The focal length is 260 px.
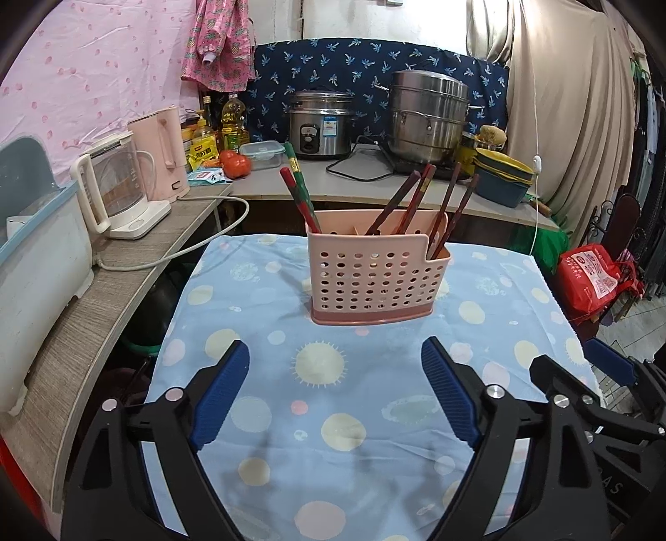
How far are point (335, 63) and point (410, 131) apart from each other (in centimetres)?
51.2

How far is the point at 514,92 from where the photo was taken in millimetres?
682

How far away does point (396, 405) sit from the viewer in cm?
26.2

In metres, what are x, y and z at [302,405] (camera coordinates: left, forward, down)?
(0.035, 0.262, 0.155)

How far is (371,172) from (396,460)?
0.785 metres

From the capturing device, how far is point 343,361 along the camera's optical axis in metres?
0.311

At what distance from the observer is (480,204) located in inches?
26.18

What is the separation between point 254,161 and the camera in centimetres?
75.7

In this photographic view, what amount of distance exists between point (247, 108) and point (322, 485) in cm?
133.9

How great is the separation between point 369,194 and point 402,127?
30.9 centimetres

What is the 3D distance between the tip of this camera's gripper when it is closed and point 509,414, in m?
0.093

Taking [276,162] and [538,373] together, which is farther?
[276,162]

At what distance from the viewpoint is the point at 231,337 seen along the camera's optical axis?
1.092ft

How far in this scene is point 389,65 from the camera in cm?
82.0

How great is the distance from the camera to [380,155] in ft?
3.273

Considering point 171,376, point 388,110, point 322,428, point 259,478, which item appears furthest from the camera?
point 388,110

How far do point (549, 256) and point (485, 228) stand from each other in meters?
0.334

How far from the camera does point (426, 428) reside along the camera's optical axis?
0.236m

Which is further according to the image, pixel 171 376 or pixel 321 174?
pixel 321 174

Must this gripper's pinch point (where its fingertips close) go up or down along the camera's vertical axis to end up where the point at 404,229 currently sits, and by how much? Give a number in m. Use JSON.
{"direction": "up", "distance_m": 0.087}

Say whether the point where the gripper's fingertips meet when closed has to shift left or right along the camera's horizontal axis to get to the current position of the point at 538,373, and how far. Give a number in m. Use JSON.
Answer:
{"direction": "right", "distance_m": 0.118}

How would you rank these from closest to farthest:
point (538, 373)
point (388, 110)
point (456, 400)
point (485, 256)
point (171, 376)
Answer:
point (456, 400) → point (538, 373) → point (171, 376) → point (485, 256) → point (388, 110)

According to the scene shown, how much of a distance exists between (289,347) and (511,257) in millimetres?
530

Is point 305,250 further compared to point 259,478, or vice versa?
point 305,250

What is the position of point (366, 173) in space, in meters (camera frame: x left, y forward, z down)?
(-0.108, 0.785, -0.311)

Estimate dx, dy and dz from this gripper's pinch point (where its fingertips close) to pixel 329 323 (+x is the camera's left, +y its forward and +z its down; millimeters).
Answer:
(5, 226, 41)

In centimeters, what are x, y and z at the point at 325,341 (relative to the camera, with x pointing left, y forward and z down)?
(1.0, 33.6, 9.6)
